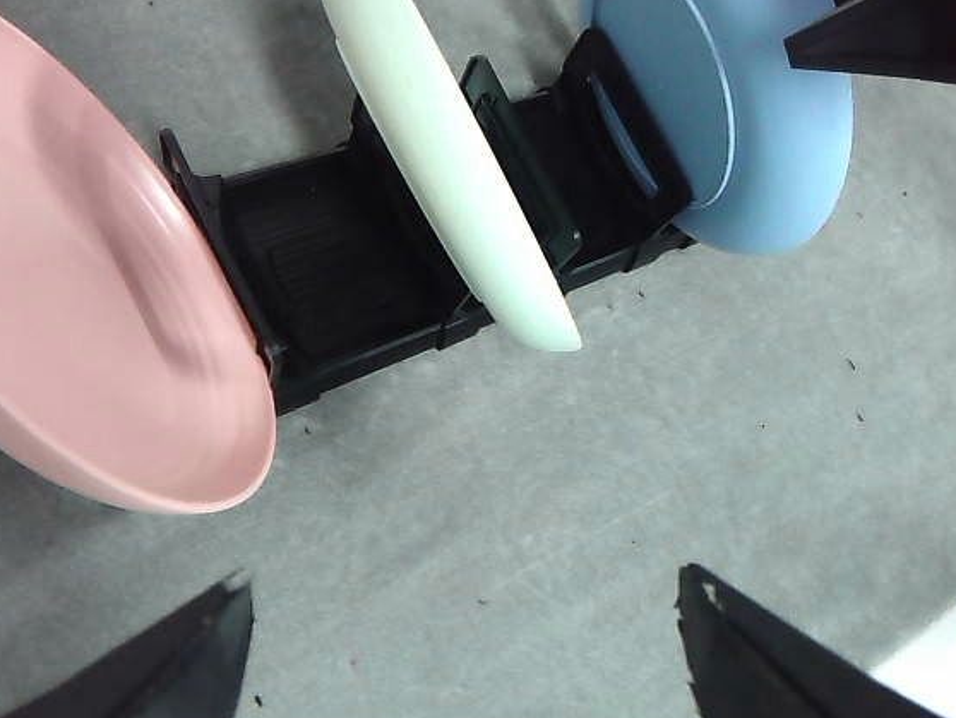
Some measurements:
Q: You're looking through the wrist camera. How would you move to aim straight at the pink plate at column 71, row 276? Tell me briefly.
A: About 0.156 metres left and 0.011 metres up.
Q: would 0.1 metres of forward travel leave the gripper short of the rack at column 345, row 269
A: yes
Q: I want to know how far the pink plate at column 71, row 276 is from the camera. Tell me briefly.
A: Depth: 0.306 metres.
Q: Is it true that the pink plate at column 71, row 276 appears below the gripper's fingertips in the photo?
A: No.
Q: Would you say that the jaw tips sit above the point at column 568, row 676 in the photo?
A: Yes.
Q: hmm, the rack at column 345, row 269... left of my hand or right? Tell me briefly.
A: Hmm, left.
